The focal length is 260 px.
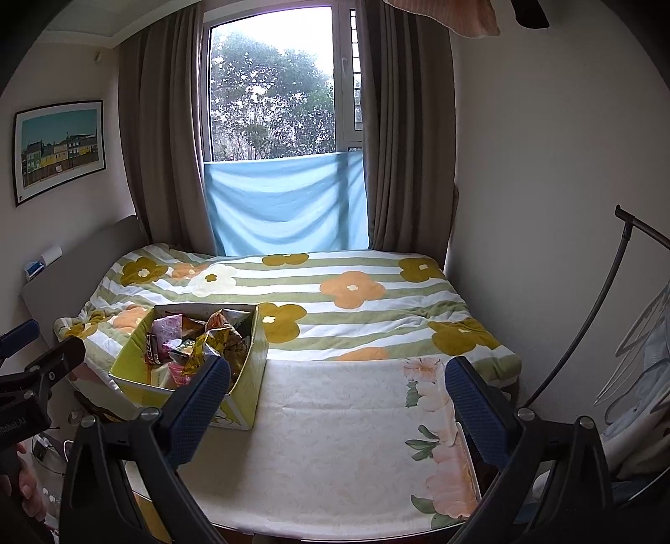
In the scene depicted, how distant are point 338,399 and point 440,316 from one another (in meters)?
0.63

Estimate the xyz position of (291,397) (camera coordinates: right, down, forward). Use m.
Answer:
(-0.085, 0.219, 0.467)

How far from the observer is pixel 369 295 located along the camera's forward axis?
3.581 ft

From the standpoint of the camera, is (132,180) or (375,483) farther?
(132,180)

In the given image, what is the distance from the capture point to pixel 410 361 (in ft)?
1.78

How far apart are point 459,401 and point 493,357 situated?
27.37 inches

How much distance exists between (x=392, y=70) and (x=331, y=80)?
1.488ft

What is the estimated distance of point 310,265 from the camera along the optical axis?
1.31 meters

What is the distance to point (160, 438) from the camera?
0.06 m

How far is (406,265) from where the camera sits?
1.30 m

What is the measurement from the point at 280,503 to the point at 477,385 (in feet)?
1.25

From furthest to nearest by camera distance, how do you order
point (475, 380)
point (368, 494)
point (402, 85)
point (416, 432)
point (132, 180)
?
point (132, 180)
point (402, 85)
point (416, 432)
point (368, 494)
point (475, 380)

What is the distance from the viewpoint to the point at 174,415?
71mm

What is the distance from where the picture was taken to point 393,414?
0.43 m

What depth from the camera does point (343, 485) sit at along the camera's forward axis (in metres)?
0.31

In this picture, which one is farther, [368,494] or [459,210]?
[459,210]

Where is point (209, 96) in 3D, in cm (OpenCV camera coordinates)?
(-86.7, -130.9, 125.2)

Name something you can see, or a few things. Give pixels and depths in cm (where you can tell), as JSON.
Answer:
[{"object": "packets", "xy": [210, 341], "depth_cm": 39.8}, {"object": "table cloth", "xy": [335, 435], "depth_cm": 39.5}, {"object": "black metal rack", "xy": [592, 316]}]
